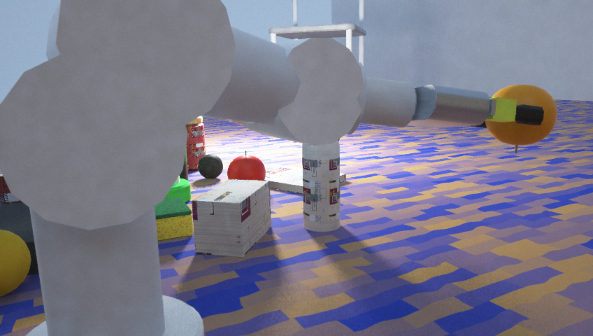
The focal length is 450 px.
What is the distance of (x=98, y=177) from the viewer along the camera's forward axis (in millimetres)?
273

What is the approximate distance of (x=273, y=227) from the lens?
0.692m

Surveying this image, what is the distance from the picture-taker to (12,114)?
0.245 metres

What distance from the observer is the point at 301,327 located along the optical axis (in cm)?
41.8

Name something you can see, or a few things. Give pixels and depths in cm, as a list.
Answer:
- bottle (321, 187): 65.6 cm
- sponge (173, 219): 64.7 cm
- ball (210, 166): 100.2 cm
- box (231, 218): 57.2 cm

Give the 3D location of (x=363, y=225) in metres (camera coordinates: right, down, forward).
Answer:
(0.102, 0.088, 0.692)

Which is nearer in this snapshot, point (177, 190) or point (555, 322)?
point (555, 322)

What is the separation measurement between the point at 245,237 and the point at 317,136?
198mm

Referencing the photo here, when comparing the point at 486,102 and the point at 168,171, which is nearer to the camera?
the point at 168,171

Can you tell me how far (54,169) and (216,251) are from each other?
0.347 meters

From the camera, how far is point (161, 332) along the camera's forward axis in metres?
0.347

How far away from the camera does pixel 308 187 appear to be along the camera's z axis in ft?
2.182

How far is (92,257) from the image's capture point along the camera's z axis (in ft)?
0.969

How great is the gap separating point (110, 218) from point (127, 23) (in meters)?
0.118

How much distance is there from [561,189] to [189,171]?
2.676 ft

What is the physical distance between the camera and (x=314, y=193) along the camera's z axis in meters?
0.660

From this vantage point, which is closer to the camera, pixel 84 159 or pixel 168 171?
pixel 84 159

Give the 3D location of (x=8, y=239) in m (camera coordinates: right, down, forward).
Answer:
(-0.305, 0.076, 0.480)
